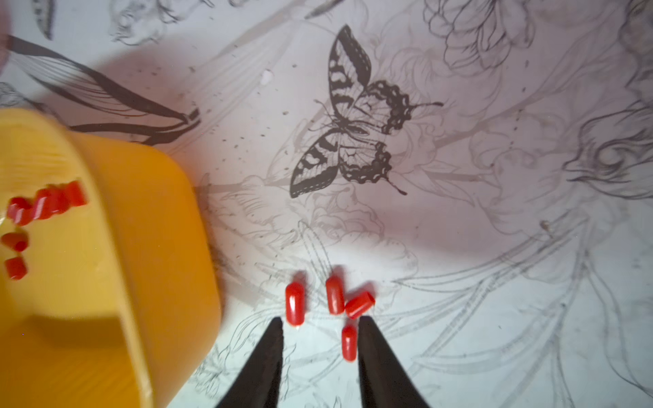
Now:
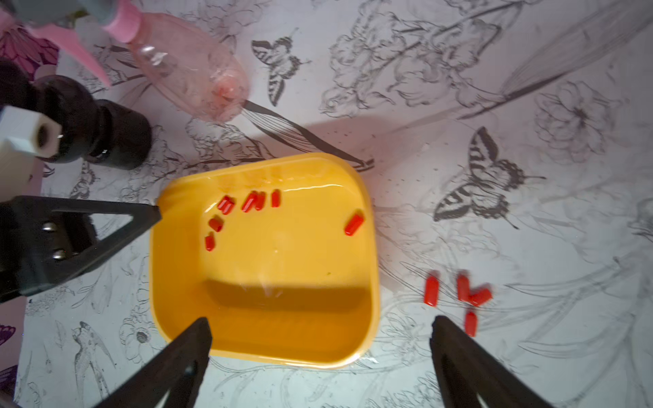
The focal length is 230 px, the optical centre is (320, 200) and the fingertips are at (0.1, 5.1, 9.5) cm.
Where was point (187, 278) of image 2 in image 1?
out of view
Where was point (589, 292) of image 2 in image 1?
[505, 278]
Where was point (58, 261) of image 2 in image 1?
out of view
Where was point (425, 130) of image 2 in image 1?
[263, 46]
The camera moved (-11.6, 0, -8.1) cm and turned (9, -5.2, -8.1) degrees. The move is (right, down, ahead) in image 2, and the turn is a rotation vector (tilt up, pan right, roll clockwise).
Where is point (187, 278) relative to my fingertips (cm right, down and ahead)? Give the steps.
Same point in image 1: out of view, so can't triangulate
Estimated depth ≈ 28.9 cm
Right of the camera ≈ -16.9 cm
Down from the camera ≈ 9.3 cm
From the fingertips = (right, down, depth) - fingertips = (-16.9, 9.3, 28.9) - (0.1, 5.1, 9.5) = (-17.0, 4.2, 19.4) cm
Between the fingers? no
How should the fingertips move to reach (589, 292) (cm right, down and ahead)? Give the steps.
Same point in image 1: (505, 278)
Lens distortion: small
Without the rotation = (505, 278) rotated by (-9, 5.2, 8.1) degrees = (542, 362)
Parallax in y = 362 - 292 = 70 px
Pixels from centre = 362 - 200 = 162 px
Depth = (focal length · move down - pixels from centre · move ahead) / parallax = (230 · 0 - 162 · (-8.1)) / 70 = (0 - (-1312.2)) / 70 = 1312.2 / 70 = 18.7 cm
Right of the camera ≈ 21.9 cm
Down from the camera ≈ 7.1 cm
From the fingertips = (right, down, depth) - fingertips = (21.9, 7.1, 18.7) - (0.1, 5.1, 9.5) = (21.8, 2.0, 9.2) cm
Between the fingers? no
